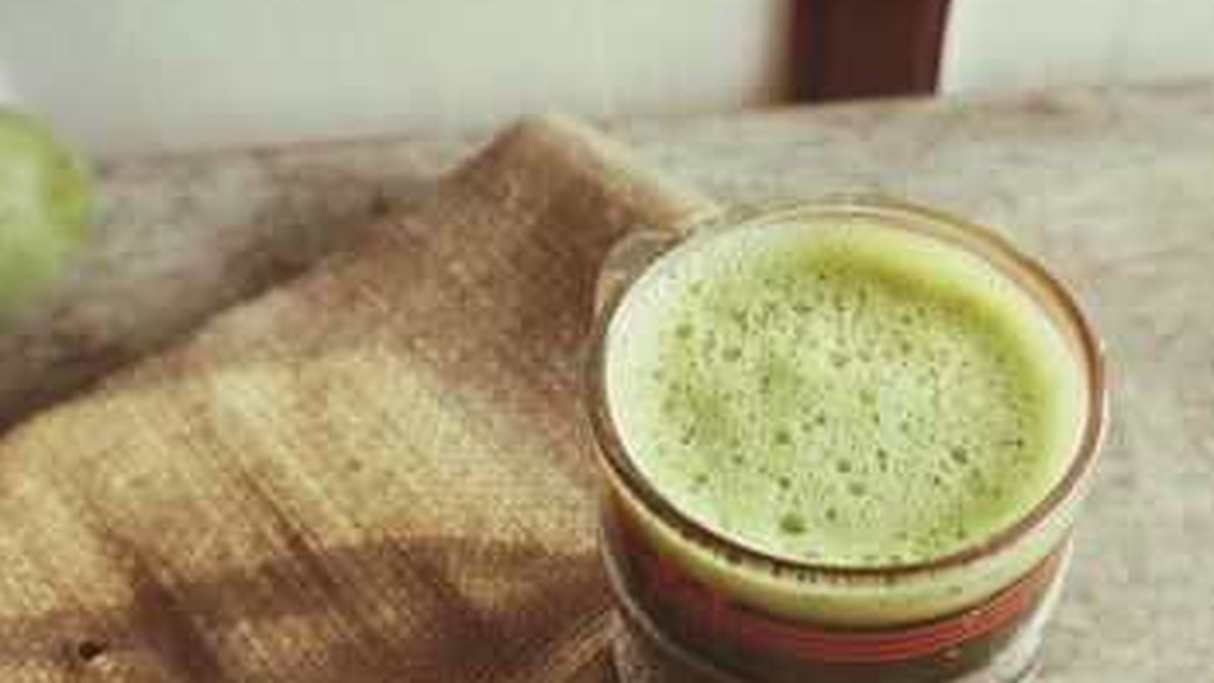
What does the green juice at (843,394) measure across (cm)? 7.5 centimeters
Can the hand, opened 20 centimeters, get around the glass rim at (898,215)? yes
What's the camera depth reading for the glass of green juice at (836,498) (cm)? 34.9 centimeters
